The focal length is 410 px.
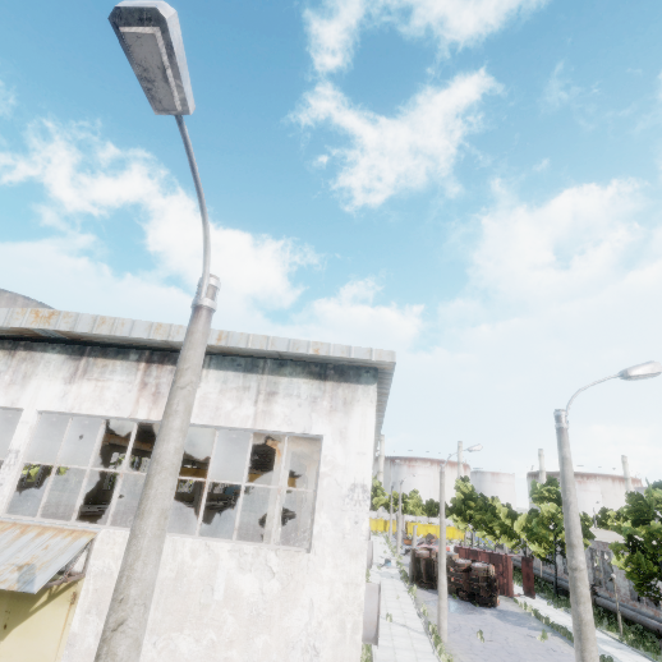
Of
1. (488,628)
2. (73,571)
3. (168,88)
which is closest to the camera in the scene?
(168,88)

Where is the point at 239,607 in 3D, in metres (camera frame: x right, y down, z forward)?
(-2.00, 6.12, 9.18)

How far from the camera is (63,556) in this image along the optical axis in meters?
9.10

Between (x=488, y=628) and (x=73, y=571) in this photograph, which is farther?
(x=488, y=628)

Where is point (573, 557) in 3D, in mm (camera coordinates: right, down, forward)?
(4981, 4675, 8352)

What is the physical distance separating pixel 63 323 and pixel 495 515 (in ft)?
180

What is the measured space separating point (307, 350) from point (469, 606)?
98.0 ft

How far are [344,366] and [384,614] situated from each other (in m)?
22.8

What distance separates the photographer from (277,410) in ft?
35.3

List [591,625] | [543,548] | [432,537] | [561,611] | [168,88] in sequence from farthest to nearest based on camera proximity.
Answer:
[432,537]
[543,548]
[561,611]
[591,625]
[168,88]

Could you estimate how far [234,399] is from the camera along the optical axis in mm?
10962

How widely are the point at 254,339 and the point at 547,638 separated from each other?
26332 millimetres

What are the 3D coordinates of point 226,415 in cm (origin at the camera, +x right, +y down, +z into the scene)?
(-271, 224, 1081)

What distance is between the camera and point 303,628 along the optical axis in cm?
893

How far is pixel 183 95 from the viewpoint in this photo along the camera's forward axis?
3794 millimetres

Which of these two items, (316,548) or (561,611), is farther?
(561,611)

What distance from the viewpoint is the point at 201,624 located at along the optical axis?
9.12 metres

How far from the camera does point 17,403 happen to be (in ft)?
37.5

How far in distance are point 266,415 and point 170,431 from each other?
6538 millimetres

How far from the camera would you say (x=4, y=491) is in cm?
1056

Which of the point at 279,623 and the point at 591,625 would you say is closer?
the point at 591,625

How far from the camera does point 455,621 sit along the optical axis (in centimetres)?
2585

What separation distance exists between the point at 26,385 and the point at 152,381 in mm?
3594
